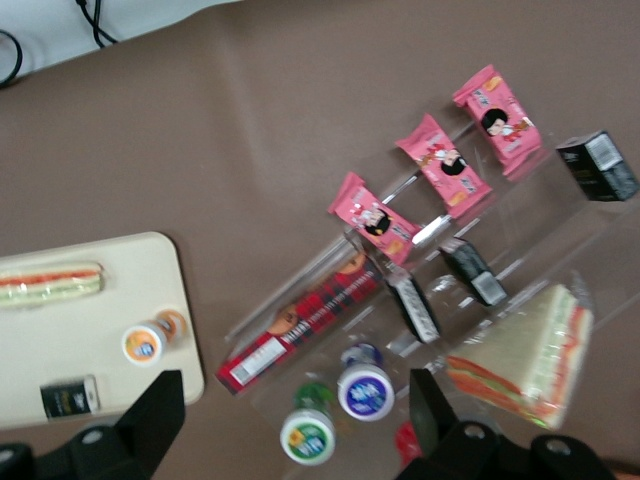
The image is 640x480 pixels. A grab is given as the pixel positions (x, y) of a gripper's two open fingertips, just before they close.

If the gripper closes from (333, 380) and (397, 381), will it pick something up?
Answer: Yes

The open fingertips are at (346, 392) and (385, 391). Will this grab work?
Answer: No

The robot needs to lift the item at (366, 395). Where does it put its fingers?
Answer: [[329, 386], [401, 381]]

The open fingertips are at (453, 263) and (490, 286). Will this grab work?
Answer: No

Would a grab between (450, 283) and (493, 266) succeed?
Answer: Yes

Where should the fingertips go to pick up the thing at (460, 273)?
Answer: [[449, 284], [487, 256]]

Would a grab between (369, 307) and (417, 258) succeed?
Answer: Yes

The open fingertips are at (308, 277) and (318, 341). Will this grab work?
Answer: No

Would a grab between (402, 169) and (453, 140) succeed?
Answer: Yes

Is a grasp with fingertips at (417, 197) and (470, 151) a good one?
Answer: Yes

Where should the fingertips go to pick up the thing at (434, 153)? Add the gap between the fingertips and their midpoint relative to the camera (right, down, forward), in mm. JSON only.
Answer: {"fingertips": [[418, 185], [460, 150]], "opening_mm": 69, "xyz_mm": [149, -94, 500]}

